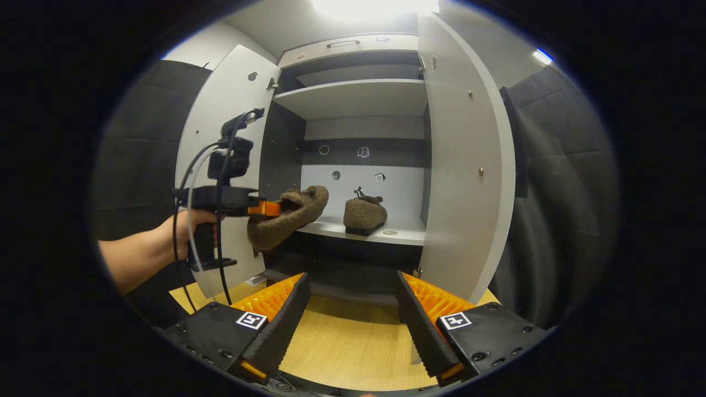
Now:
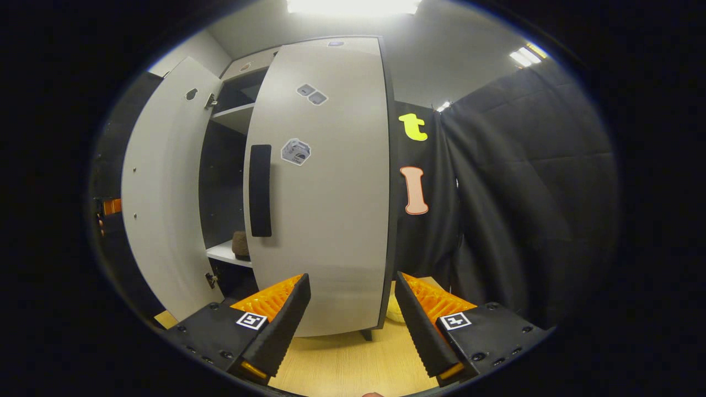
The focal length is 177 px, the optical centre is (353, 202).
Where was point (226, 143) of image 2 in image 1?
[285, 122]
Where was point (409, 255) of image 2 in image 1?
hidden
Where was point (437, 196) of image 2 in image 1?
hidden
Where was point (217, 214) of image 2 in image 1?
[274, 185]
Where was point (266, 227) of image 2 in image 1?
moved
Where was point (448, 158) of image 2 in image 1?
hidden
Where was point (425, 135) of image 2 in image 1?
hidden
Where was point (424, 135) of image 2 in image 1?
hidden
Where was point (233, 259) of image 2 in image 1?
hidden
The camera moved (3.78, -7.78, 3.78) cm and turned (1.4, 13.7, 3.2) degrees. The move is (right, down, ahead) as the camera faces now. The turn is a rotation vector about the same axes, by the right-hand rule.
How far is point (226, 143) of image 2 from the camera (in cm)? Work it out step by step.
Same point in image 1: (285, 122)
Lens distortion: too large to triangulate
Depth by eye ≈ 46.8 cm
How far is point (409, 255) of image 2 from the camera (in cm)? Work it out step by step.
Same point in image 1: hidden, so can't triangulate
Depth by eye ≈ 104.4 cm
